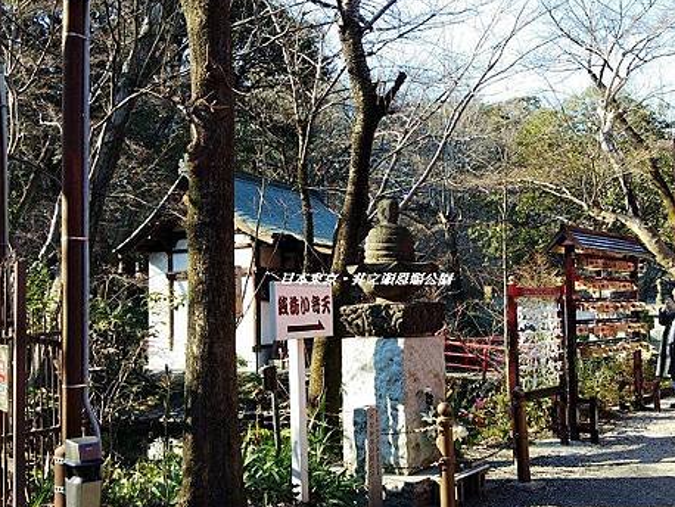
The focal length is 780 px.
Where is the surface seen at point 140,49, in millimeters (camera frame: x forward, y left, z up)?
(7043, 1739, 1805)

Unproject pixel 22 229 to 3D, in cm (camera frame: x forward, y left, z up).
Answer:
(986, 390, 30)

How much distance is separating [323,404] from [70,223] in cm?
389

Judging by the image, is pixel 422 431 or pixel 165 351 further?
pixel 165 351

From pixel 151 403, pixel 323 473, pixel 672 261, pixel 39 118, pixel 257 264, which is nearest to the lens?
pixel 323 473

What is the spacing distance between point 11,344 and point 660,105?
8.56 meters

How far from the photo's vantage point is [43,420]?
4.14m

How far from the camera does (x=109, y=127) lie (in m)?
6.98

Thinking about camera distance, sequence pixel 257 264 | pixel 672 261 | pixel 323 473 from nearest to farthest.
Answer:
pixel 323 473 → pixel 672 261 → pixel 257 264

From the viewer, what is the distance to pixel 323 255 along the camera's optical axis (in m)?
11.1

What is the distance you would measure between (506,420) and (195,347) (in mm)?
4254

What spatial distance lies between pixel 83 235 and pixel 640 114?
8381 millimetres

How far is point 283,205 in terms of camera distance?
461 inches

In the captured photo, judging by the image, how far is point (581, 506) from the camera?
5016mm

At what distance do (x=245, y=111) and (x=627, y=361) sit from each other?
5.55 meters

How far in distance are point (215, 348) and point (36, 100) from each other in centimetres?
505

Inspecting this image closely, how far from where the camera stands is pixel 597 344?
8.29 m

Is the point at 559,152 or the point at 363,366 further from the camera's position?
the point at 559,152

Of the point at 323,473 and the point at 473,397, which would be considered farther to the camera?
the point at 473,397

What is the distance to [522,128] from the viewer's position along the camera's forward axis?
10.6 metres

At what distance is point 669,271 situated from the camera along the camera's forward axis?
9.18 m

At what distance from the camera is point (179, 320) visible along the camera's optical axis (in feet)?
37.1

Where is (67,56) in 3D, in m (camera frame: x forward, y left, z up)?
(2.91, 0.98, 0.72)
